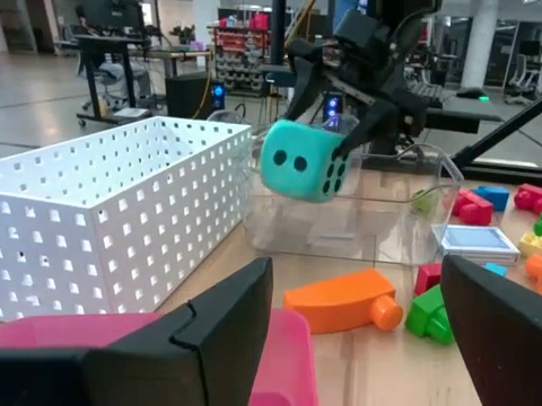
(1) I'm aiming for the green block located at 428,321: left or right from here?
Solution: right
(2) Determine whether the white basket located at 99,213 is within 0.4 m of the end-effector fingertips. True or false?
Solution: true
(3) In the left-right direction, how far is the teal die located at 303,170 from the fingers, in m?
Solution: left: 0.04 m
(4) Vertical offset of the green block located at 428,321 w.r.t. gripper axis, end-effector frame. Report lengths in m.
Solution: down: 0.14 m
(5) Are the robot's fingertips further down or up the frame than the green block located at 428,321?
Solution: up
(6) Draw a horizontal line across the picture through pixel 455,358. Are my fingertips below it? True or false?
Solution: false
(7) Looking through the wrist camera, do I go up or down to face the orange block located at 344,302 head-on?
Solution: down
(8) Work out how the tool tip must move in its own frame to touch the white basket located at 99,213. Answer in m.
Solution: left: 0.17 m, down: 0.04 m, forward: 0.14 m
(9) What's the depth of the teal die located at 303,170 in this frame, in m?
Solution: approximately 0.39 m
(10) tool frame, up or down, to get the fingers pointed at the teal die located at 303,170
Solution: down
